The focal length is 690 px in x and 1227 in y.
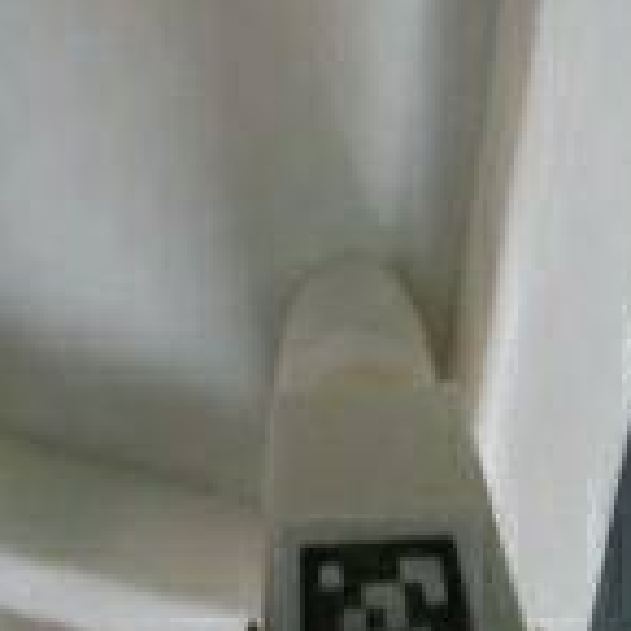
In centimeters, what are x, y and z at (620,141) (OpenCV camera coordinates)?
(4.9, -1.6, 10.9)

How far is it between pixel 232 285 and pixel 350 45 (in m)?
0.04

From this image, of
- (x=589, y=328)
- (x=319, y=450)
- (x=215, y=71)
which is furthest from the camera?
(x=215, y=71)

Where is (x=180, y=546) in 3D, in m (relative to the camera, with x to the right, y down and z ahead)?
(-0.027, 0.026, 0.139)

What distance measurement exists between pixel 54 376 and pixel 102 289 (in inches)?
0.61

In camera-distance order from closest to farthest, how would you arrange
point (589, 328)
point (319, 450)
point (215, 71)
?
point (319, 450) < point (589, 328) < point (215, 71)

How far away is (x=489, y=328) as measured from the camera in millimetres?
116

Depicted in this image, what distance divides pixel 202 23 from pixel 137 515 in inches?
2.25

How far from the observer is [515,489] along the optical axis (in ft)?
0.40

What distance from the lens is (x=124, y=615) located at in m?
0.13

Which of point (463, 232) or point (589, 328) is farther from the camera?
point (463, 232)

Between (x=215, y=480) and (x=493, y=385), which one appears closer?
(x=493, y=385)

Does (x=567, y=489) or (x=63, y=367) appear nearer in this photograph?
(x=567, y=489)

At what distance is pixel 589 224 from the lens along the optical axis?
0.367 feet

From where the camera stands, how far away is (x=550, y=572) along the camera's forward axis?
4.85 inches

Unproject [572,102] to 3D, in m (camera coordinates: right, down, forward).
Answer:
(0.041, -0.019, 0.108)

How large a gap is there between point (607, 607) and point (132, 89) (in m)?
0.12

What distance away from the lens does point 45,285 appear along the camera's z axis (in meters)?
0.14

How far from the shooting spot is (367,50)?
134 mm

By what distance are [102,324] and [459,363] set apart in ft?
0.24

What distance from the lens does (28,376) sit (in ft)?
0.48

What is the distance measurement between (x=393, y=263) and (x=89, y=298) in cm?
6.3

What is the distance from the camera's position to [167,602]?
0.13m
